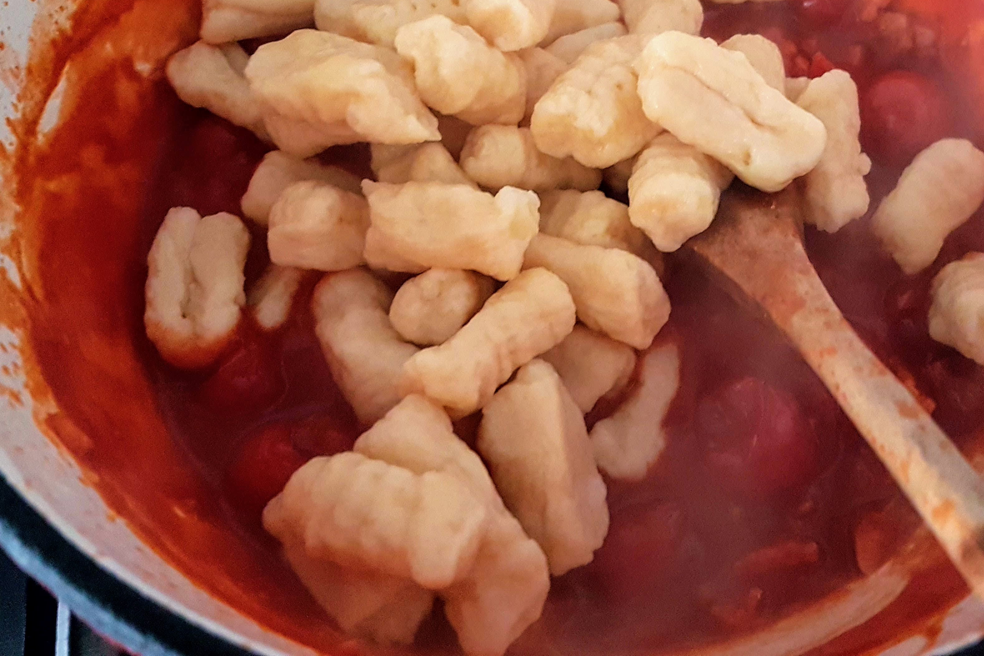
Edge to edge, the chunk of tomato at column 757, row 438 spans 0.023m.
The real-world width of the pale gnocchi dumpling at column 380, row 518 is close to 0.018m.
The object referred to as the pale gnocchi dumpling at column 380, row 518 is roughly 0.037m long.
